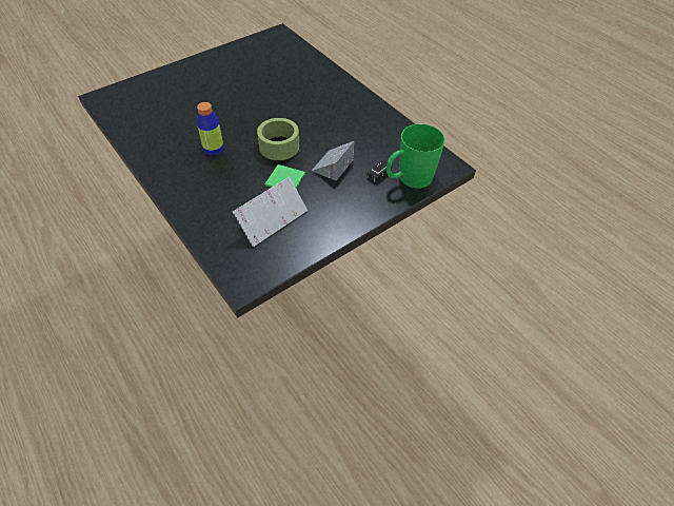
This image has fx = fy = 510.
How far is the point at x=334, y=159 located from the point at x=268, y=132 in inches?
About 7.8 inches.
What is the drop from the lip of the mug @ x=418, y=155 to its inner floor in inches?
About 4.3 inches.
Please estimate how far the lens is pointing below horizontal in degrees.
About 52°.
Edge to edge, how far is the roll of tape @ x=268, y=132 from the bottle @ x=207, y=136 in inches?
About 3.3 inches.
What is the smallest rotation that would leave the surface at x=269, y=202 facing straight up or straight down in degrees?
About 49°.
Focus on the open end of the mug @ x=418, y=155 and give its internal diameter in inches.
About 3.5 inches.
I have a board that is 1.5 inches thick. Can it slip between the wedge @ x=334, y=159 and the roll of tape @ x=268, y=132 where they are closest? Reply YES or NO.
YES.
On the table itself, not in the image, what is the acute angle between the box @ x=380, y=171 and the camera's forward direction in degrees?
About 41°.
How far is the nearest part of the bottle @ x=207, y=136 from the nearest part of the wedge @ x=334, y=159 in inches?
About 8.8 inches.
